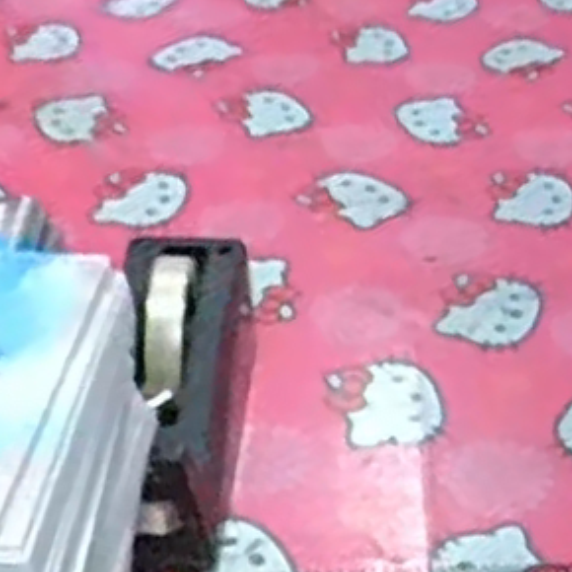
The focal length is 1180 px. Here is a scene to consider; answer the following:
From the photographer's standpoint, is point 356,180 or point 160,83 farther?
point 160,83

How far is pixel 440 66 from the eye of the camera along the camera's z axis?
113.1 centimetres

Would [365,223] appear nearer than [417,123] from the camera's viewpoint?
Yes

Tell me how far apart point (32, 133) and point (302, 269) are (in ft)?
0.974

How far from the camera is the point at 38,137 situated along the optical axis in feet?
3.420

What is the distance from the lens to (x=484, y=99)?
107.8 centimetres

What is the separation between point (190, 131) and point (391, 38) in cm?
24.9

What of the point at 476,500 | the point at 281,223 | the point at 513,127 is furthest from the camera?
the point at 513,127

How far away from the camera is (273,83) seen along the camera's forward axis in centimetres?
111.8

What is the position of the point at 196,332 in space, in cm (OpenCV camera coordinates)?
(-5.2, 2.7, 70.1)

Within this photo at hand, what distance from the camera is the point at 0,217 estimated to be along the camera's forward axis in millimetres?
743

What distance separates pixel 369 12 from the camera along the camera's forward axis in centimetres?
122.3

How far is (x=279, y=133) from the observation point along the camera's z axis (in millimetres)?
1050

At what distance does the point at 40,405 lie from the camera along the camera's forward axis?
1.480ft

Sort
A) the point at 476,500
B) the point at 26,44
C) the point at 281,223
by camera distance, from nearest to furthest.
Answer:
the point at 476,500 < the point at 281,223 < the point at 26,44

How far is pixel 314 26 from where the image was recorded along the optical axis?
47.65 inches

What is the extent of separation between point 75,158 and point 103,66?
0.165 meters

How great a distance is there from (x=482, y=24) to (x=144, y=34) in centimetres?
34.0

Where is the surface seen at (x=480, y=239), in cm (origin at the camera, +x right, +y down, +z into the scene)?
(15.3, -3.7, 92.0)

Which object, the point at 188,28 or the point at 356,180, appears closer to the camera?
the point at 356,180

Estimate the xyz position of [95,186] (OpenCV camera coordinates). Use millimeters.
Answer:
(-154, -81, 989)

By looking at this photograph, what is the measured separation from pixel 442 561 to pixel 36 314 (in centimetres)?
30.1

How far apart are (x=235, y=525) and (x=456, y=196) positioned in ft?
1.262
